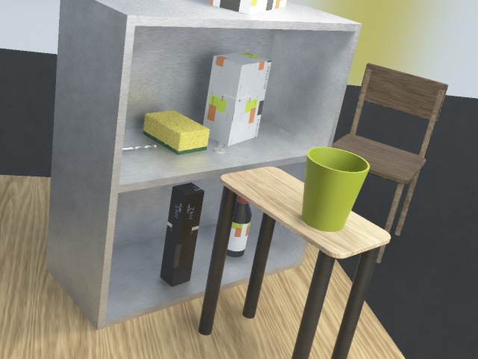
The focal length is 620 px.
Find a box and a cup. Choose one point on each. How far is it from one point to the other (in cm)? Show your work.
Box: at (181, 233), depth ≈ 113.4 cm
Cup: at (331, 187), depth ≈ 83.7 cm
Offset in the image plane ≈ 24.6 cm
Depth offset = 113.4 - 83.7 = 29.7 cm
Distance = √(offset in the image plane² + depth offset²) = √(24.6² + 29.7²) = 38.6 cm
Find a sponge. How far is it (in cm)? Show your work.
Pixel: (175, 132)
Edges: (145, 116), (206, 148)
Apparent size = √((206 - 145)² + (148 - 116)²) = 69 px
True size ≈ 12.9 cm
Distance from the camera = focal length × true size / apparent size = 620 × 12.9 / 69 = 115.9 cm
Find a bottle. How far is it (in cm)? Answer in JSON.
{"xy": [239, 228], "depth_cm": 128.9}
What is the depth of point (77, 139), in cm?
100.8
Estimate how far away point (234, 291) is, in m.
1.225
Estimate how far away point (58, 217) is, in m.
1.109
